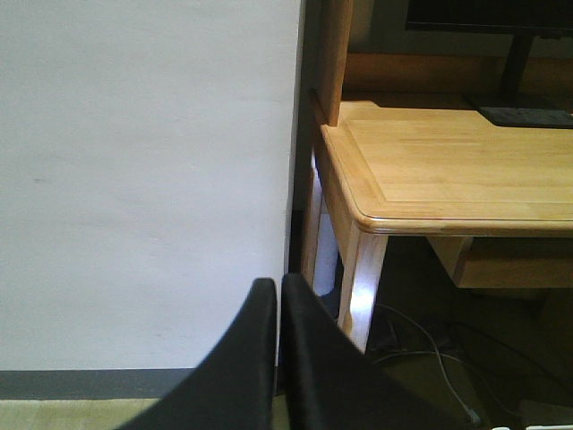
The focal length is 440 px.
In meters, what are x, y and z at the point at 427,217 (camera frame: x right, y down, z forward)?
(0.182, 0.025, 0.538)

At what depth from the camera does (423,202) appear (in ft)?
1.854

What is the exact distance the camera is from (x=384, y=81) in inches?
38.12

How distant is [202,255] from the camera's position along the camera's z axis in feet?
2.962

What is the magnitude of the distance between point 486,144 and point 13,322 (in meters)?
1.006

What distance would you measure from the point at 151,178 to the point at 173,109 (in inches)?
5.52

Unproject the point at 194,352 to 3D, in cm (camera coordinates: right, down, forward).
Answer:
(-19.0, 36.3, 103.8)

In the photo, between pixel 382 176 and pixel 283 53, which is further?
pixel 283 53

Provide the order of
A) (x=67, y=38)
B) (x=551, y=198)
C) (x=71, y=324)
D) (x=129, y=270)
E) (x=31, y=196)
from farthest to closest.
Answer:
(x=71, y=324) → (x=129, y=270) → (x=31, y=196) → (x=67, y=38) → (x=551, y=198)

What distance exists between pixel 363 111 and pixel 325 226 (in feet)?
1.083

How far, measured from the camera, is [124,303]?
0.954 metres

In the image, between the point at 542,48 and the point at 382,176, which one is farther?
the point at 542,48

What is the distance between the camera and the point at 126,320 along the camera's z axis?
0.978 meters

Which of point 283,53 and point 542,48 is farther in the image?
point 542,48

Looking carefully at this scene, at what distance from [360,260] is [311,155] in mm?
411

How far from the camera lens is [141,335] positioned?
100.2 cm

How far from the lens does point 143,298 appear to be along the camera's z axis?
95.0 centimetres

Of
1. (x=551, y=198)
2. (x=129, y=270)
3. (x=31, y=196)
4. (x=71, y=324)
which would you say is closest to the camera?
(x=551, y=198)

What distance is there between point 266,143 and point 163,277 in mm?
366

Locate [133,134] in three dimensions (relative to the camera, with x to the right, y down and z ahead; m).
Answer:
(-0.246, -0.106, 0.768)

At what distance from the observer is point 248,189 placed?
0.831m

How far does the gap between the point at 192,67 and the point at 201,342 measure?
24.53 inches

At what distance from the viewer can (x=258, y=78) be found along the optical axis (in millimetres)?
729
